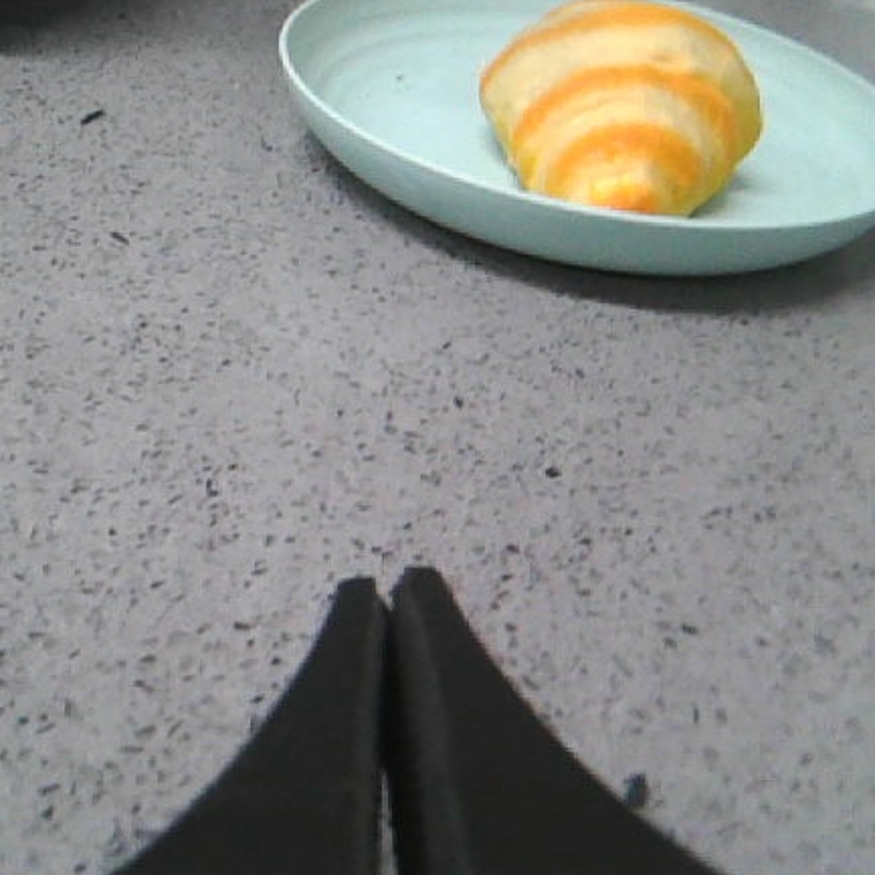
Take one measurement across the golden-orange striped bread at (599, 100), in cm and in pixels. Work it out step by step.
True size ≈ 8.7 cm
Opposite edges: (479, 78), (762, 130)
Size in pixels = √((762 - 479)² + (130 - 78)²) = 288 px
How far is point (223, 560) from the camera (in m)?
0.176
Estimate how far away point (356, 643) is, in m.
0.094
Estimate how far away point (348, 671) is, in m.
0.089
